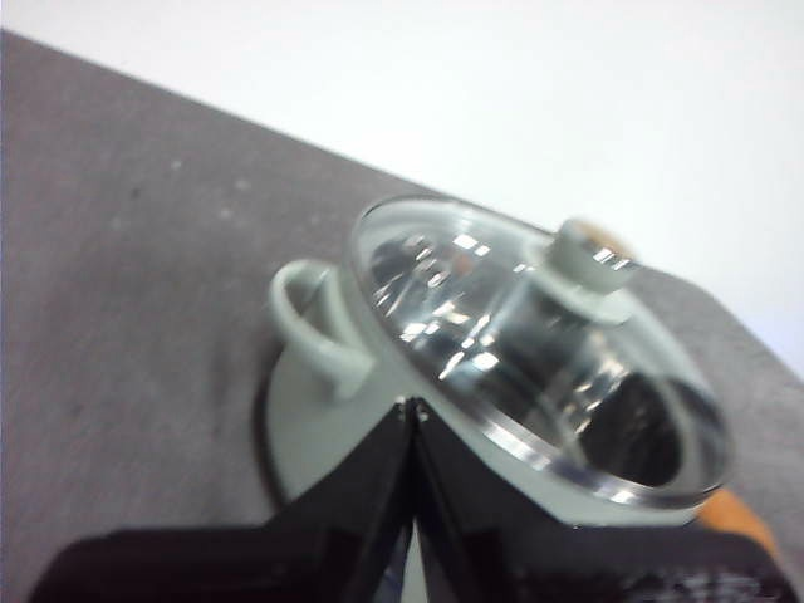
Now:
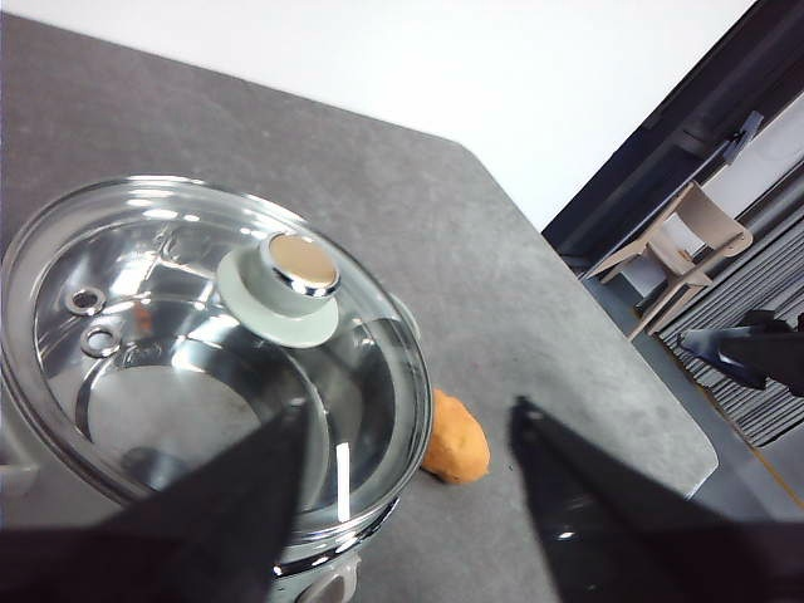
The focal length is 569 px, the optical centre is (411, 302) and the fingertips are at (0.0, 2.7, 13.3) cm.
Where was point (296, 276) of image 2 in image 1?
[601, 248]
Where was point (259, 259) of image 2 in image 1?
[564, 235]
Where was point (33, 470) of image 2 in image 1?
[366, 364]
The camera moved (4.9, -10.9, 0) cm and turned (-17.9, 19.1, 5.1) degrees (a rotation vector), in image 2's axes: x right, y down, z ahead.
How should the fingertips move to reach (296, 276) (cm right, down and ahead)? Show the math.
Match in image 1: (601, 248)
Lens distortion: small
With the camera's turn undone = (601, 248) rotated by (17.9, -19.1, -5.1) degrees = (397, 54)
Disparity in y = 54 − 276 = -222 px
Pixels from centre = 54 − 302 = -248 px
Depth = (focal length × move down − pixels from centre × move ahead) / disparity = (569 × (-10.9) − (-248) × 0) / (-222) = (-6202.1 − 0) / (-222) = -6202.1 / (-222) = 27.9 cm
Right of the camera = (x − centre x) × depth / focal length = (296 − 411) × 27.9 / 569 = -5.6 cm
Down from the camera = (y − centre y) × depth / focal length = (276 − 302) × 27.9 / 569 = -1.3 cm
Offset = (right, down, depth) − fingertips = (-5.6, -1.3, 27.9) − (0.0, 2.7, 13.3) = (-5.6, -4.0, 14.6) cm
Between the fingers? no
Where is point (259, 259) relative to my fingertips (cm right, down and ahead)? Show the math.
Match in image 1: (564, 235)
Lens distortion: small
With the camera's turn undone = (564, 235) rotated by (17.9, -19.1, -5.1) degrees = (359, 39)
Disparity in y = 39 − 259 = -220 px
Pixels from centre = 39 − 302 = -263 px
Depth = (focal length × move down − pixels from centre × move ahead) / disparity = (569 × (-10.9) − (-263) × 0) / (-220) = (-6202.1 − 0) / (-220) = -6202.1 / (-220) = 28.2 cm
Right of the camera = (x − centre x) × depth / focal length = (259 − 411) × 28.2 / 569 = -7.5 cm
Down from the camera = (y − centre y) × depth / focal length = (259 − 302) × 28.2 / 569 = -2.1 cm
Offset = (right, down, depth) − fingertips = (-7.5, -2.1, 28.2) − (0.0, 2.7, 13.3) = (-7.5, -4.8, 14.9) cm
Between the fingers? no
